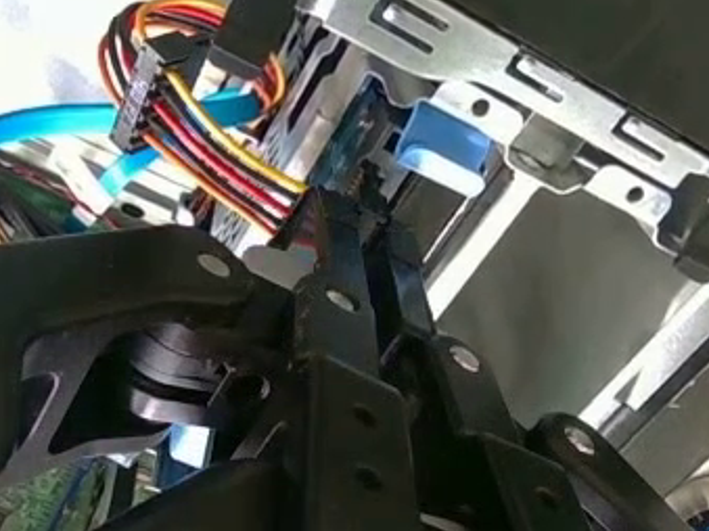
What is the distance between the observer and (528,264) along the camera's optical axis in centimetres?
27.2

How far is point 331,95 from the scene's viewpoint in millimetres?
170

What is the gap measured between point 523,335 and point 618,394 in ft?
0.271

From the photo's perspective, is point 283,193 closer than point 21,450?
No

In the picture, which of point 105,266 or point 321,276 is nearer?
point 105,266

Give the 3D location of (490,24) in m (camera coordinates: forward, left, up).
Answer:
(0.128, -0.020, 0.036)

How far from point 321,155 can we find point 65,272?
0.079 metres

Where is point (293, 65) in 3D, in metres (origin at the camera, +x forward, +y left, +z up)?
(0.210, 0.016, 0.050)

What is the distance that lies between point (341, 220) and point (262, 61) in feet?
0.100

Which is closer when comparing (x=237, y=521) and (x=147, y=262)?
(x=237, y=521)

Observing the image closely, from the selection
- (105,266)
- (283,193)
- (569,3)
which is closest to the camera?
(105,266)

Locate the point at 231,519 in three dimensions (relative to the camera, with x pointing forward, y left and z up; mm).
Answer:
(77, 12, -24)

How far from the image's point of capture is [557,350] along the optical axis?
238 millimetres

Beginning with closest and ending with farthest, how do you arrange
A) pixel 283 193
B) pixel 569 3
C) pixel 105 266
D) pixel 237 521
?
pixel 237 521, pixel 105 266, pixel 569 3, pixel 283 193

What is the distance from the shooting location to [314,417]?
8.7 centimetres

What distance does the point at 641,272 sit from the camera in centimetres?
20.5

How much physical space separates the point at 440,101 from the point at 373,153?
0.060ft

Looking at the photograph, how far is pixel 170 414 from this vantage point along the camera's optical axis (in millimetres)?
105

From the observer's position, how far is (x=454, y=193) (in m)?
0.165

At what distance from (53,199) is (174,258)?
0.180 metres

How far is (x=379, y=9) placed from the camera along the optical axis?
129 mm

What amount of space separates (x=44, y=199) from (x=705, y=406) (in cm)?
20.3

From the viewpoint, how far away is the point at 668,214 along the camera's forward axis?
16.3 cm
